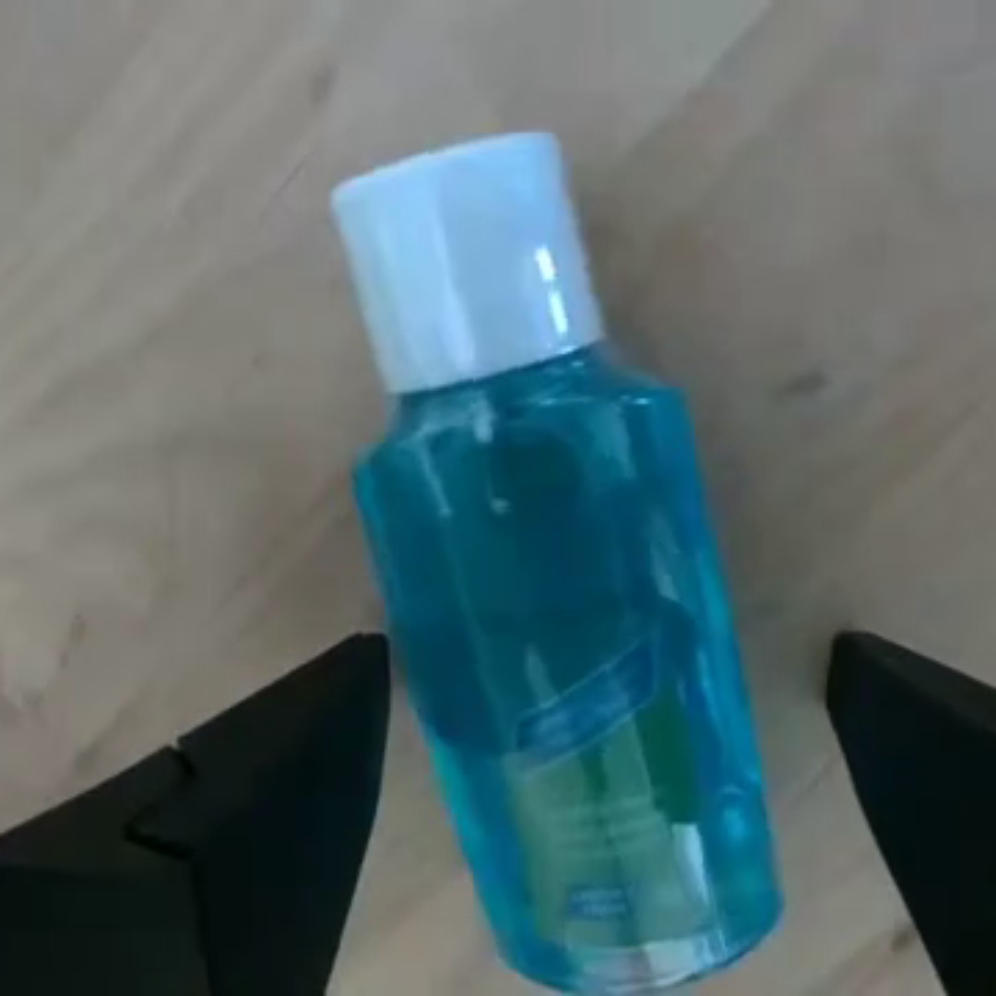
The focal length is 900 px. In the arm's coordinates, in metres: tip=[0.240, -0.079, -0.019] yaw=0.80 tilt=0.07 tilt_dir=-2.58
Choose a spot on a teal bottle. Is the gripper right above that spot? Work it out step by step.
Teal bottle: at (560, 637)
Spot straight below the gripper: (607, 663)
Offset right in the picture ≈ -0.005 m
Offset up in the picture ≈ 0.016 m
Picture right, in the arm's axes = (cos(yaw), sin(yaw)) = (cos(0.80), sin(0.80)) = (0.697, 0.717)
Picture up, in the arm's axes = (-sin(yaw), cos(yaw)) = (-0.717, 0.697)
Move = offset right × picture right + offset up × picture up = -0.005 × (0.697, 0.717) + 0.016 × (-0.717, 0.697) = (-0.015, 0.008) m
Goal = tip + move = (0.240, -0.079) + (-0.015, 0.008) = (0.225, -0.071) m
Length of the move = √((-0.015)² + 0.008²) = 0.017 m
Lined up (within 0.02 m)? 0.017 < 0.02, so yes
